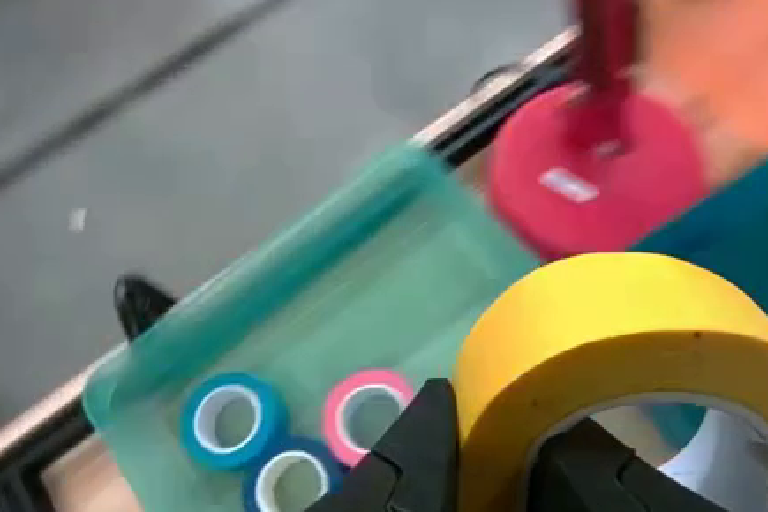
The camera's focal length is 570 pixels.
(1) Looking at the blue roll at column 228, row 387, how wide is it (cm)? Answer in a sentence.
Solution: The true width of the blue roll at column 228, row 387 is 6.3 cm.
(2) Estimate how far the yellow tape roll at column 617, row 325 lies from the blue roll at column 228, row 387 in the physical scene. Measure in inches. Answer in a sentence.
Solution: The 3D distance between the blue roll at column 228, row 387 and the yellow tape roll at column 617, row 325 comes to 13.0 in.
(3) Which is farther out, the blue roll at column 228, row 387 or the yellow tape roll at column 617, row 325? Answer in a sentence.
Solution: In this photo, of the blue roll at column 228, row 387 and the yellow tape roll at column 617, row 325, the more distant one is the blue roll.
